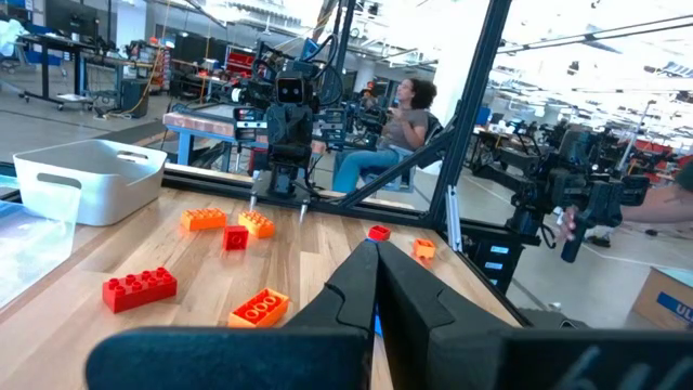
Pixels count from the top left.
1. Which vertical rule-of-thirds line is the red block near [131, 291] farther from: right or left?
Right
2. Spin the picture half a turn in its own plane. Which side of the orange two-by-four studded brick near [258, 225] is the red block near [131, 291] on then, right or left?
Right
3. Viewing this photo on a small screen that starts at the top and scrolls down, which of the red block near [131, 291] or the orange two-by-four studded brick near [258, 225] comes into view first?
The orange two-by-four studded brick
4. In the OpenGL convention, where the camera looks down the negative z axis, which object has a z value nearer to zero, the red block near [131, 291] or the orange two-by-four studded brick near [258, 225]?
The red block
